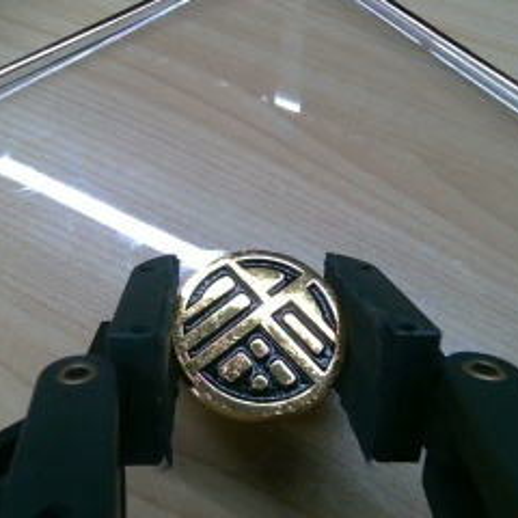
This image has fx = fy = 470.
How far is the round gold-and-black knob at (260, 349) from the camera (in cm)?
8.4
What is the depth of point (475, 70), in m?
0.164
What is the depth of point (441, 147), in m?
0.147
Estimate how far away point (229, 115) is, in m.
0.152
